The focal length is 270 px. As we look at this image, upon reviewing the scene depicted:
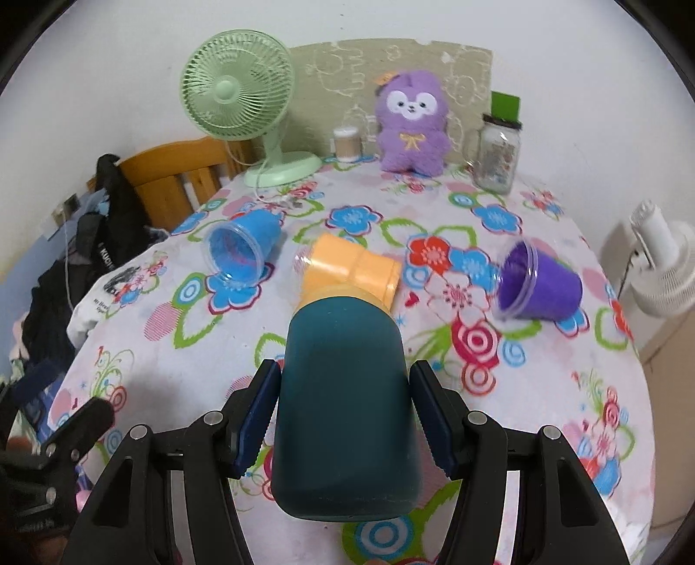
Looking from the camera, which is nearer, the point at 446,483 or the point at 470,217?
the point at 446,483

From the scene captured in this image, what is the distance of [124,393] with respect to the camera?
195 mm

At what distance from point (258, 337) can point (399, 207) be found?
27.0 centimetres

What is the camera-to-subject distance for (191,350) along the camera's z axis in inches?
9.03

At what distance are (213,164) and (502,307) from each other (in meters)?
0.732

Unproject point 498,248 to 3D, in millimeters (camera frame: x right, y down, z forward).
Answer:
(193, -61, 293)

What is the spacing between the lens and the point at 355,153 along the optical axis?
0.522 metres

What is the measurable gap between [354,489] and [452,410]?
4.2cm

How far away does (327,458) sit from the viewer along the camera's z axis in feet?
0.248

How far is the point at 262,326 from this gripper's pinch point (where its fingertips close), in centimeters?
14.0

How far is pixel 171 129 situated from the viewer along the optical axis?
1.823 ft

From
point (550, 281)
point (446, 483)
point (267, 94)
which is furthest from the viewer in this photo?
point (267, 94)

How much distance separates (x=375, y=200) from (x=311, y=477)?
15.24 inches

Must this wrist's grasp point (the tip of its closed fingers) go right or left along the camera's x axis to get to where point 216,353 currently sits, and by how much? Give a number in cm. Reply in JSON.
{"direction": "left", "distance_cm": 12.2}

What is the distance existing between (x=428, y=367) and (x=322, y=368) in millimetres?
44

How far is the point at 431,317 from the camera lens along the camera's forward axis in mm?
234

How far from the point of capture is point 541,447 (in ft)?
0.184

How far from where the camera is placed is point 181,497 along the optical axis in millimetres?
133

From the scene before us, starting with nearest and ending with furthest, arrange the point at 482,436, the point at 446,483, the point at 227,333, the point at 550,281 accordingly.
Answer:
the point at 482,436, the point at 446,483, the point at 550,281, the point at 227,333

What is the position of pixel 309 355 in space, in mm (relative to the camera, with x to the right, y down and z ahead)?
(-15, 24, 109)

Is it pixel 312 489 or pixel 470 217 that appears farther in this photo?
pixel 470 217

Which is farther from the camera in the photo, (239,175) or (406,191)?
(239,175)

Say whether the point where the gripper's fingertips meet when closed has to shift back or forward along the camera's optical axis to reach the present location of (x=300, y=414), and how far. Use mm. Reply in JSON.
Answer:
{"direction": "back", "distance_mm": 38}

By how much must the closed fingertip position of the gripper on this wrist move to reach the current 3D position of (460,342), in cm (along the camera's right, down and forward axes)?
(9.8, 0.2, 8.3)

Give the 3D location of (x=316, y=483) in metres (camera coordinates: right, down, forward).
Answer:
(-0.009, 0.059, 0.070)

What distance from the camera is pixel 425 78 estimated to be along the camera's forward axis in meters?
0.368

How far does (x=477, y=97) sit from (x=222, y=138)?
1.671ft
